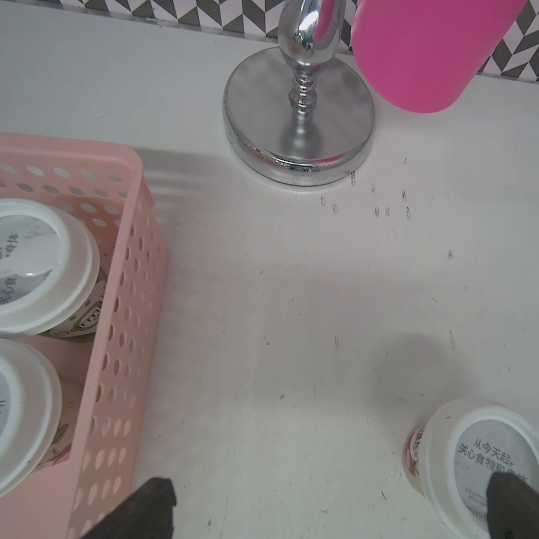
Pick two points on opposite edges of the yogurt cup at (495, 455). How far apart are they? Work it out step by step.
Real size ≈ 7.0 cm
Edges: (431, 506), (533, 426)
Apparent size = √((533 - 431)² + (506 - 426)²) = 130 px
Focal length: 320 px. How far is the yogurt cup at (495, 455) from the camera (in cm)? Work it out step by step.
Depth = focal length × real size / apparent size = 320 × 7.0 / 130 = 17.2 cm
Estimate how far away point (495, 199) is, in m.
0.334
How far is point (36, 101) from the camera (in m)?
0.299
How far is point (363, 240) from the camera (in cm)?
29.5
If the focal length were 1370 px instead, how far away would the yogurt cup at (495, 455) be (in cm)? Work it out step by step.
Depth = focal length × real size / apparent size = 1370 × 7.0 / 130 = 73.8 cm
